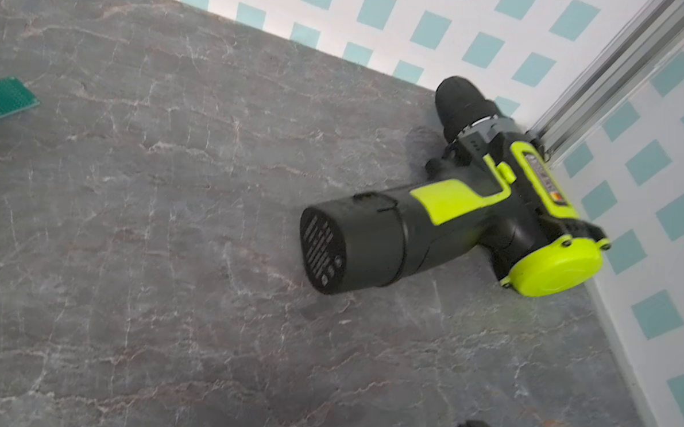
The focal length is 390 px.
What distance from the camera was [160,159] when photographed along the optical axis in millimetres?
237

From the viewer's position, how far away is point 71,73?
25.0cm

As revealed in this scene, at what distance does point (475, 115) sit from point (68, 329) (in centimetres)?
31.8

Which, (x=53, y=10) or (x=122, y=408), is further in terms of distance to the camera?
(x=53, y=10)

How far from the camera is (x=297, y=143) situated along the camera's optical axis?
0.984 ft

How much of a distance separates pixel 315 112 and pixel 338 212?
15.5 centimetres

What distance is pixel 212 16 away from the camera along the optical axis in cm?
36.3

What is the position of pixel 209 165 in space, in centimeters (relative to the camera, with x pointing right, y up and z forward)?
(-9.0, 3.0, 25.1)

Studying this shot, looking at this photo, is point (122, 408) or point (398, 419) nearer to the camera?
point (122, 408)

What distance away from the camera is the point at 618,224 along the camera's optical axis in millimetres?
420

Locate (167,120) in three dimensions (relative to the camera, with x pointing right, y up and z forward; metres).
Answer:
(-0.125, 0.062, 0.260)

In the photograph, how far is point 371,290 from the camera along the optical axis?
244 mm

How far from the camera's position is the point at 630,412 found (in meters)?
0.272

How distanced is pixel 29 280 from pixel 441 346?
22.7 centimetres

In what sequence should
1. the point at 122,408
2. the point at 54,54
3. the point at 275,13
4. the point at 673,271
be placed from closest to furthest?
the point at 122,408 → the point at 54,54 → the point at 673,271 → the point at 275,13

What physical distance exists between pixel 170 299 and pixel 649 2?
48.4cm

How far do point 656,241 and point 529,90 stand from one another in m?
0.188

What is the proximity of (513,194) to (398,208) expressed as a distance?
108 mm

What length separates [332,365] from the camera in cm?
20.3

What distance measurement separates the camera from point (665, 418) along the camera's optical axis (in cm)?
33.7

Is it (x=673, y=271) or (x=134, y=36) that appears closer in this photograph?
(x=134, y=36)

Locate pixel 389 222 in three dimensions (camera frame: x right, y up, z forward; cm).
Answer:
(2.2, -0.5, 20.7)

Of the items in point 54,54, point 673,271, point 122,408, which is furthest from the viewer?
point 673,271
